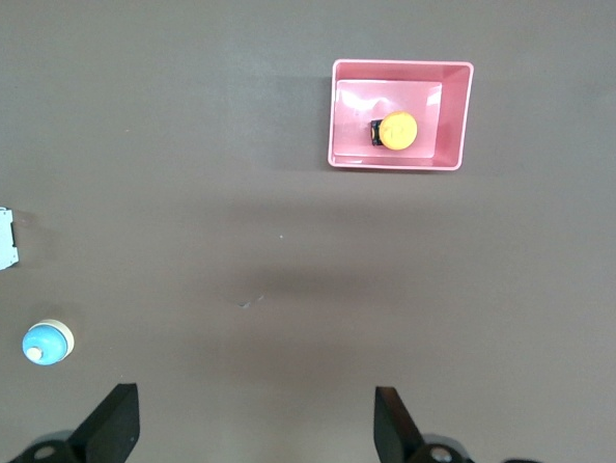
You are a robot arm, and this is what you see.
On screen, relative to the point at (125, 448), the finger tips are higher.
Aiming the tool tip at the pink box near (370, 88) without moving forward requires 4.5 in right and 8.5 in up.
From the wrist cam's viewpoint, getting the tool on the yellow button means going up.
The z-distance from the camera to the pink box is 19.0 in.
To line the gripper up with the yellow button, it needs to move 5.1 in right.
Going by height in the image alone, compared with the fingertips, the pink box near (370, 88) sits higher.
